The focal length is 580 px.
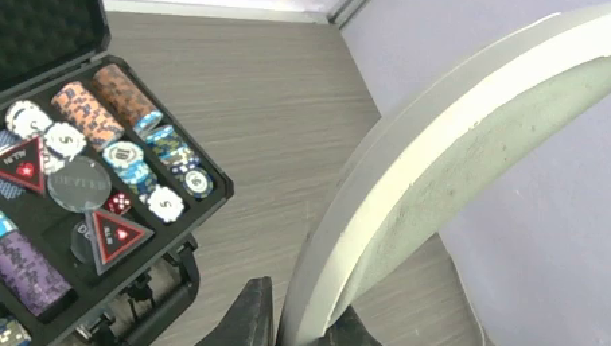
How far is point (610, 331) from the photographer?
772mm

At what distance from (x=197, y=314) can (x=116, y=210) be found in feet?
0.472

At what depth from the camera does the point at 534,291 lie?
845 millimetres

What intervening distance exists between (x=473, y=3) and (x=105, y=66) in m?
0.539

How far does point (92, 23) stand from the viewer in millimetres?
647

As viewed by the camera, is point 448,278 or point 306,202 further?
point 448,278

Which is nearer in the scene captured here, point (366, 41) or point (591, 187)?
point (591, 187)

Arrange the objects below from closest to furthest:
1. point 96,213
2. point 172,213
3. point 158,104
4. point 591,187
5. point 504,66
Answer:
point 504,66, point 96,213, point 172,213, point 158,104, point 591,187

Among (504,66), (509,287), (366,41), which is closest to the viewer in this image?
(504,66)

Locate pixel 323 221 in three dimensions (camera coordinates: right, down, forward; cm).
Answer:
(0.3, 0.9, 10.9)

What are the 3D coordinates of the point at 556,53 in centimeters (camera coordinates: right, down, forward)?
(4.3, -2.0, 10.2)

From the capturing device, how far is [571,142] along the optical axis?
2.597ft

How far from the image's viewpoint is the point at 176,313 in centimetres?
58.9

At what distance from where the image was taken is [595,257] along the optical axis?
78.0cm

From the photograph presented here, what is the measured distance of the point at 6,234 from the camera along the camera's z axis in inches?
18.95

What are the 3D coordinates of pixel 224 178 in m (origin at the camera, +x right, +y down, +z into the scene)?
(-0.093, 0.007, 0.666)

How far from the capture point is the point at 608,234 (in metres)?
0.764

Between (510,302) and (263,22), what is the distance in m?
0.576

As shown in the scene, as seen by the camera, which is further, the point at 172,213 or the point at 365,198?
the point at 172,213

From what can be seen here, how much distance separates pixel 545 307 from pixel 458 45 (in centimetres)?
41.2

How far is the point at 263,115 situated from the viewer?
828 mm

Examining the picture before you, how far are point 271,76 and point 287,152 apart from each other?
13.1cm

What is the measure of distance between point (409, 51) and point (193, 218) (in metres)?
0.517
